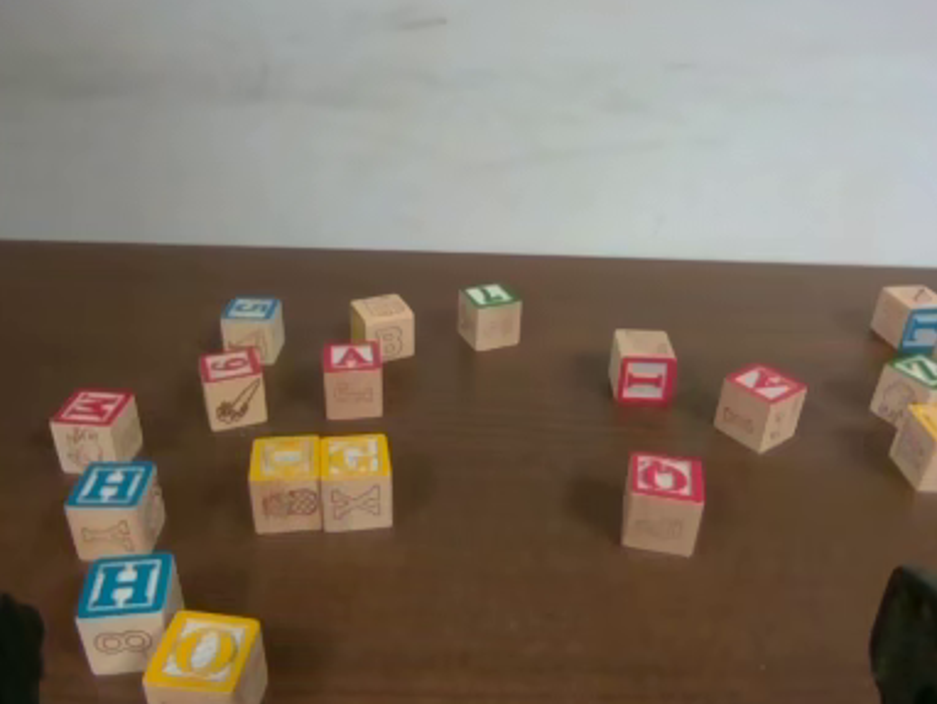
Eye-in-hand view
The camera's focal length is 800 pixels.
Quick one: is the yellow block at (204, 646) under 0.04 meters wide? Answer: yes
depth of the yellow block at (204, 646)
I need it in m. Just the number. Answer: 0.262
